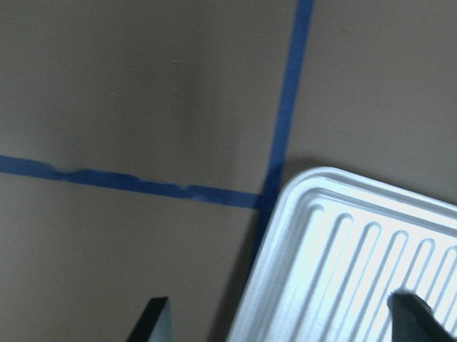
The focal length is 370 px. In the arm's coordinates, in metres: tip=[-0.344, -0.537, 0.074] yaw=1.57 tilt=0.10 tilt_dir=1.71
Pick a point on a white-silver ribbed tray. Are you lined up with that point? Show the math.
White-silver ribbed tray: pixel (350, 238)
Spot straight below the gripper: (261, 258)
Offset right in the image ≈ 0.058 m
Offset up in the image ≈ 0.006 m
Image right, in the arm's axes = (cos(yaw), sin(yaw)) = (cos(1.57), sin(1.57)) = (0.001, 1.000)
Image up, in the arm's axes = (-sin(yaw), cos(yaw)) = (-1.000, 0.001)
Move = offset right × image right + offset up × image up = 0.058 × (0.001, 1.000) + 0.006 × (-1.000, 0.001) = (-0.006, 0.058) m
Goal = tip + move = (-0.344, -0.537) + (-0.006, 0.058) = (-0.350, -0.479) m
Distance to move = √((-0.006)² + 0.058²) = 0.058 m
Lined up (within 0.02 m)? 0.058 ≥ 0.02, so no
